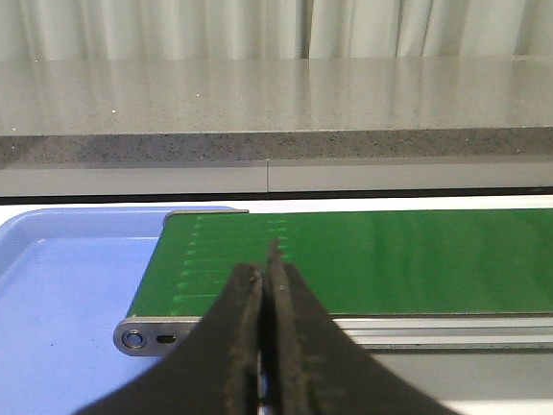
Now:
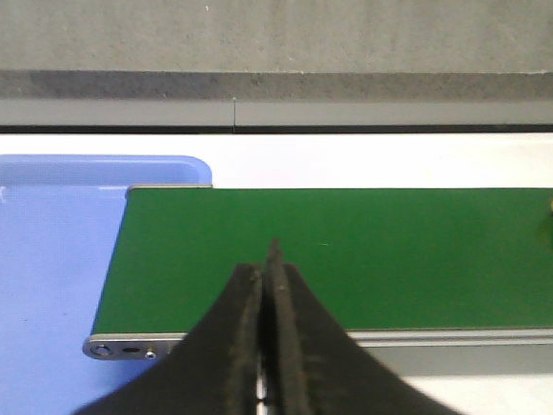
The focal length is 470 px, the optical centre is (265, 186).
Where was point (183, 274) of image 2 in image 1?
[222, 277]
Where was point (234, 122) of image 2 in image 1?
[268, 188]
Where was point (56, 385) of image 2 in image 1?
[77, 405]
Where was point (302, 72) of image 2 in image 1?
[332, 131]
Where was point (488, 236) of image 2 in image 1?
[545, 245]
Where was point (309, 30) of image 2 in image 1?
[335, 106]
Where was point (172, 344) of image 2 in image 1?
hidden
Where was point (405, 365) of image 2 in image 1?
[477, 390]
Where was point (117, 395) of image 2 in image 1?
on the gripper
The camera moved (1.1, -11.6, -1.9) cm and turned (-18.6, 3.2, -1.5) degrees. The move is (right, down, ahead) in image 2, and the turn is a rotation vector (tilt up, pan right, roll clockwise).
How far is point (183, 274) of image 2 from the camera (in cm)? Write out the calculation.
In image 1: (222, 277)
Lens distortion: small
With the camera's turn undone = (222, 277) rotated by (18.6, -3.2, 1.5) degrees = (195, 121)
Parallax in y = 121 − 274 = -153 px
Pixels from centre = 121 − 186 = -65 px
Depth = (focal length × move down − pixels from centre × move ahead) ÷ parallax = (470 × (-11.6) − (-65) × (-1.9)) ÷ (-153) = (-5452 − 123.5) ÷ (-153) = -5575.5 ÷ (-153) = 36.4 cm
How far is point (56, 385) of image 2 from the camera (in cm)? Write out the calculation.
In image 1: (77, 405)
Lens distortion: small
With the camera's turn undone = (77, 405) rotated by (18.6, -3.2, 1.5) degrees = (60, 237)
Parallax in y = 237 − 385 = -148 px
Pixels from centre = 237 − 186 = 51 px
Depth = (focal length × move down − pixels from centre × move ahead) ÷ parallax = (470 × (-11.6) − 51 × (-1.9)) ÷ (-148) = (-5452 − (-96.9)) ÷ (-148) = -5355.1 ÷ (-148) = 36.2 cm
